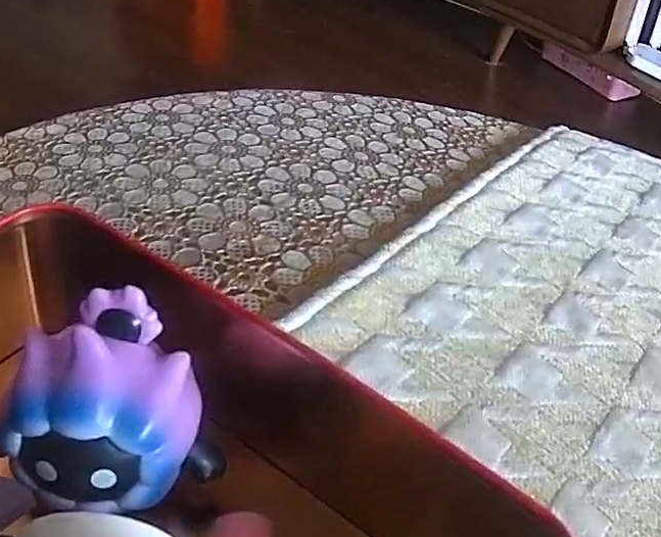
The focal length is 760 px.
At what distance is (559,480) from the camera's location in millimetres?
241

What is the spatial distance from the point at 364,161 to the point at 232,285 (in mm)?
121

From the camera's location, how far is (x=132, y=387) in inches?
6.96

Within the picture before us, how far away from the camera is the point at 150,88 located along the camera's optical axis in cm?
153.9

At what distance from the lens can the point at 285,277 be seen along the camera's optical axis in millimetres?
310

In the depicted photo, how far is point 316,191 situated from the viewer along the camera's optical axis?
36.3 centimetres

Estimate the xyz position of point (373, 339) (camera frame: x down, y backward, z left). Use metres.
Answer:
(0.026, -0.281, -0.016)

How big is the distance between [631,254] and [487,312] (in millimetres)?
105

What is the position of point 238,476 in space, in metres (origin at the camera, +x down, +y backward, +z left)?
(0.059, -0.212, 0.026)

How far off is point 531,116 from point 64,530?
163.9 cm

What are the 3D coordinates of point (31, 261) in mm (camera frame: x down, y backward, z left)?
(-5, -222, 91)

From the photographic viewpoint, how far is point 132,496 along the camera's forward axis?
0.18 meters

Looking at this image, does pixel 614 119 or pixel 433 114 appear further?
pixel 614 119

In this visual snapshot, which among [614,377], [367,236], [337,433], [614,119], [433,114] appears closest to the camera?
[337,433]

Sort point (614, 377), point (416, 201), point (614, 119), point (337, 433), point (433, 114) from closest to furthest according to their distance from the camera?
point (337, 433) < point (614, 377) < point (416, 201) < point (433, 114) < point (614, 119)

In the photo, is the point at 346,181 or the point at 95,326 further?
the point at 346,181

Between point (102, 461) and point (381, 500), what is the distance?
7.1 centimetres

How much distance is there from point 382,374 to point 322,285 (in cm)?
5.6

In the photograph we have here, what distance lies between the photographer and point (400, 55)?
180.0 cm

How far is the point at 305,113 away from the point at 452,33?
165.3 centimetres

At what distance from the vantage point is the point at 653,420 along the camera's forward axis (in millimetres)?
270

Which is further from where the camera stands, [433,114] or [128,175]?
[433,114]

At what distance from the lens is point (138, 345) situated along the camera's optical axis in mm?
187
